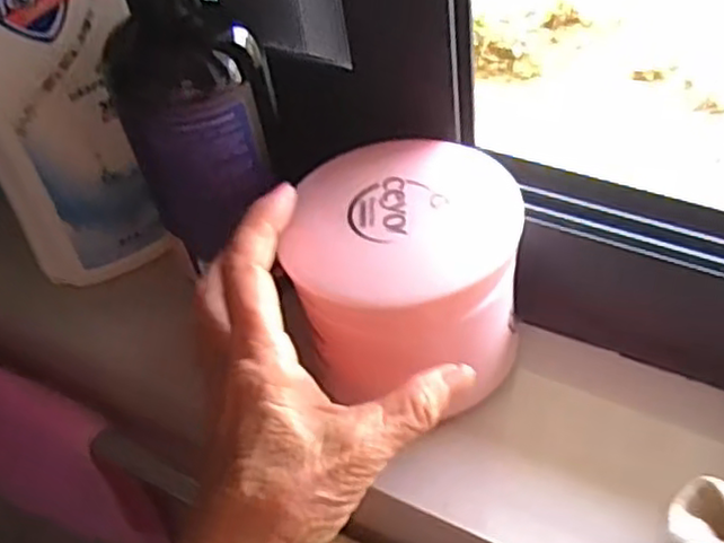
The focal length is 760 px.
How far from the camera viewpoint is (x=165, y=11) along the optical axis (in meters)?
0.34

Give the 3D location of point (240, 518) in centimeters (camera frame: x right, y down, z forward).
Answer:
(-4.2, 8.7, 26.2)

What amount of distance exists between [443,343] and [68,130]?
0.22 m

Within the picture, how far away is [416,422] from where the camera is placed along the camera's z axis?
0.28 m

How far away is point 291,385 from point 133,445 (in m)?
0.18

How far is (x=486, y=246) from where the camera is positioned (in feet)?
1.00

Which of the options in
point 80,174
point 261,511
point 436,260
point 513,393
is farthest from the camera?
point 80,174

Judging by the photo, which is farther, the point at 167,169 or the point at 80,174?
the point at 80,174

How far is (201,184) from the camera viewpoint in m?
0.37

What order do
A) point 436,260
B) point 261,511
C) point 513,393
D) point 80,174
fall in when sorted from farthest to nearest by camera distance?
point 80,174
point 513,393
point 436,260
point 261,511

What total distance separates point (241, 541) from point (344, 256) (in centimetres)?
11.7

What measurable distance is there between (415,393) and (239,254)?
0.277 ft

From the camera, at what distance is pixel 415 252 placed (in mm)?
307

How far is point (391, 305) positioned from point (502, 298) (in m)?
0.05

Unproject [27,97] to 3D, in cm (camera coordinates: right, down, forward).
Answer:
(-15.1, -7.6, 38.1)

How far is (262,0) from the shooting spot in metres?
0.40

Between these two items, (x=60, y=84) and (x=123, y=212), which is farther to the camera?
(x=123, y=212)

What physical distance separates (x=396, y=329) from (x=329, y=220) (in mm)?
55

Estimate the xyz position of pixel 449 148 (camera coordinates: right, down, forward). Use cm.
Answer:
(4.0, -5.3, 34.6)

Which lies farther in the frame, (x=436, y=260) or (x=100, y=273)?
(x=100, y=273)

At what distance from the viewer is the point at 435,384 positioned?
294mm

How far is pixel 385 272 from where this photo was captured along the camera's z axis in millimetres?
304

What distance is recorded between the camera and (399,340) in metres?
0.31
